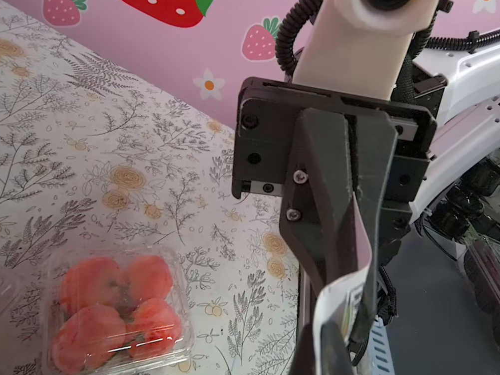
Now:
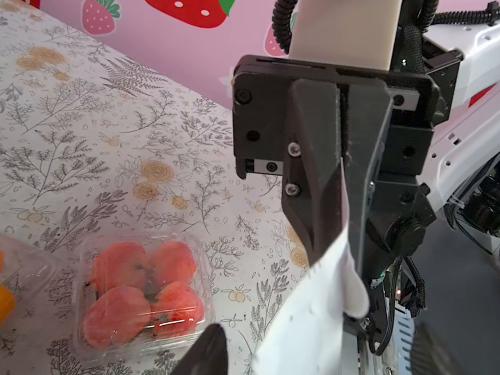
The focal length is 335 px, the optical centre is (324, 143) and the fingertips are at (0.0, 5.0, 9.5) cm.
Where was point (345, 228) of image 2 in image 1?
[364, 269]
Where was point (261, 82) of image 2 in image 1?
[269, 108]
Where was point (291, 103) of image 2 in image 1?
[301, 132]
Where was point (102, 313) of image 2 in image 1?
[74, 335]
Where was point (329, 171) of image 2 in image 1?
[343, 206]
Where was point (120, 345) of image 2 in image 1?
[94, 369]
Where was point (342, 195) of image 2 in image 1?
[357, 232]
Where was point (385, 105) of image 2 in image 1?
[391, 139]
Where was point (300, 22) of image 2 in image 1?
[311, 52]
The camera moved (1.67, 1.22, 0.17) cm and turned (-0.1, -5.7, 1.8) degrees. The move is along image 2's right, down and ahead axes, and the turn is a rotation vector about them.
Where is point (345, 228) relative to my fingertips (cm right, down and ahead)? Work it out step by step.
In image 1: (364, 269)
Lens distortion: small
Without the rotation = (364, 269) rotated by (0.1, 5.7, -1.8) degrees = (402, 269)
Shift in x = 402 - 345 = 57 px
Pixels from centre = 402 - 324 = 78 px
Depth = (focal length × move right - pixels from centre × move ahead) / shift = (335 × 1.67 - 78 × 0.17) / 57 = (559.45 - 13.26) / 57 = 546.19 / 57 = 9.6 cm
Right of the camera = (x - centre x) × depth / focal length = (345 - 324) × 9.6 / 335 = 0.6 cm
Down from the camera = (y - centre y) × depth / focal length = (228 - 143) × 9.6 / 335 = 2.4 cm
Offset = (right, down, depth) - fingertips = (0.6, 2.4, 9.6) - (0.0, 5.0, 9.5) = (0.6, -2.6, 0.1) cm
Between the fingers? no
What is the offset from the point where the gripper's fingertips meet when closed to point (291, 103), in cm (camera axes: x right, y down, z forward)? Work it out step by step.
In image 1: (301, 132)
Lens distortion: small
Without the rotation = (301, 132) rotated by (0.1, 5.7, -1.8) degrees = (334, 132)
Shift in x = 334 - 291 = 43 px
Pixels from centre = 334 - 324 = 10 px
Depth = (focal length × move right - pixels from centre × move ahead) / shift = (335 × 1.67 - 10 × 0.17) / 43 = (559.45 - 1.7) / 43 = 557.75 / 43 = 13.0 cm
Right of the camera = (x - centre x) × depth / focal length = (291 - 324) × 13.0 / 335 = -1.3 cm
Down from the camera = (y - centre y) × depth / focal length = (103 - 143) × 13.0 / 335 = -1.6 cm
Offset = (right, down, depth) - fingertips = (-1.3, -1.6, 13.0) - (0.0, 5.0, 9.5) = (-1.3, -6.6, 3.5) cm
Between the fingers? no
